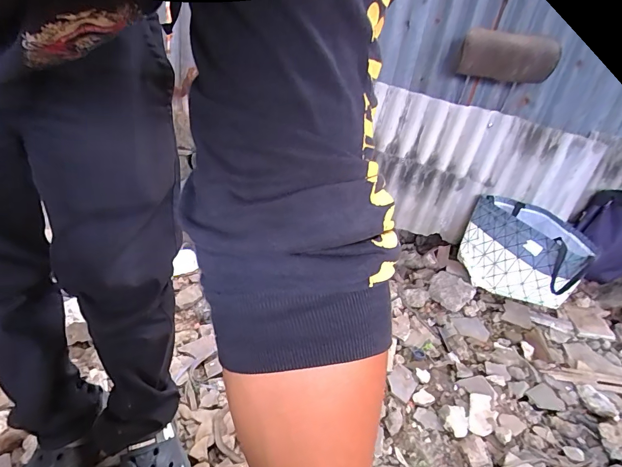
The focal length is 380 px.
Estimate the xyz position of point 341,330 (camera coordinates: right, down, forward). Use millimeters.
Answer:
(14, 44, 172)

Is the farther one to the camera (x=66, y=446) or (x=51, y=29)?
(x=66, y=446)

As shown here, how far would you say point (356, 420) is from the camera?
0.595ft

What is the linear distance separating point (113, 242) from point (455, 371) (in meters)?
0.886

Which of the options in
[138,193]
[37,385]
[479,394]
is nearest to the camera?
[138,193]

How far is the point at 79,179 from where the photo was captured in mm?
426

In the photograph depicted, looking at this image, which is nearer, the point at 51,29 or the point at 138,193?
the point at 51,29

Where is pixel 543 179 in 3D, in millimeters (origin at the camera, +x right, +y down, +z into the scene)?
(767, -177, 1256)

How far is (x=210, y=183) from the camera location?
15.8 centimetres

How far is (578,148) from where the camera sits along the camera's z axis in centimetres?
117.2

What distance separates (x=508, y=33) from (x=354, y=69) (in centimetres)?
112.3

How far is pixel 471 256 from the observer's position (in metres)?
1.288

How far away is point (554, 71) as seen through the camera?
105.1 cm

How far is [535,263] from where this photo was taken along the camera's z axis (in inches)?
42.74

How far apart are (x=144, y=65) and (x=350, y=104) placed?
0.353m

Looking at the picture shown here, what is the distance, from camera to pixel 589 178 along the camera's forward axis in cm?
117.2

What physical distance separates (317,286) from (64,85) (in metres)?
0.378

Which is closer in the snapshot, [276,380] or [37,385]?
[276,380]

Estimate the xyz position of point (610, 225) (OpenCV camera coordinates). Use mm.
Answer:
(875, -24, 1109)

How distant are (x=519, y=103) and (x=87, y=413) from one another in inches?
52.45

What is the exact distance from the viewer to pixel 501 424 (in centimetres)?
84.9

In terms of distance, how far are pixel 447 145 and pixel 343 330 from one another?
4.128 ft

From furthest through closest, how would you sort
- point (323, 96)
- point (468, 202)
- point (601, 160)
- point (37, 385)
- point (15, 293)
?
1. point (468, 202)
2. point (601, 160)
3. point (37, 385)
4. point (15, 293)
5. point (323, 96)
